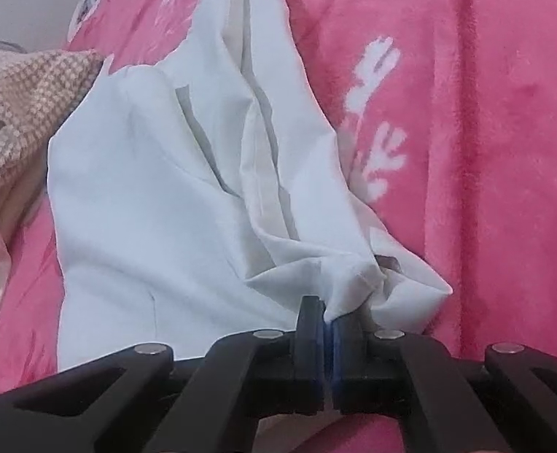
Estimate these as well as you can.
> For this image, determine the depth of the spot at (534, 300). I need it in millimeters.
It's roughly 127 mm from the lens.
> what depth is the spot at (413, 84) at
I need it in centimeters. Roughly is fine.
The camera is 19 cm from the spot at (413, 84).
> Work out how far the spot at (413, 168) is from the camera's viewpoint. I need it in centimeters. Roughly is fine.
Its depth is about 17 cm.
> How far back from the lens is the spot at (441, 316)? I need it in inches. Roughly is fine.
I'd estimate 5 in.
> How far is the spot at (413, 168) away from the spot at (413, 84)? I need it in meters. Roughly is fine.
Roughly 0.04 m in a straight line.
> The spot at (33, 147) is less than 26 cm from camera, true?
No
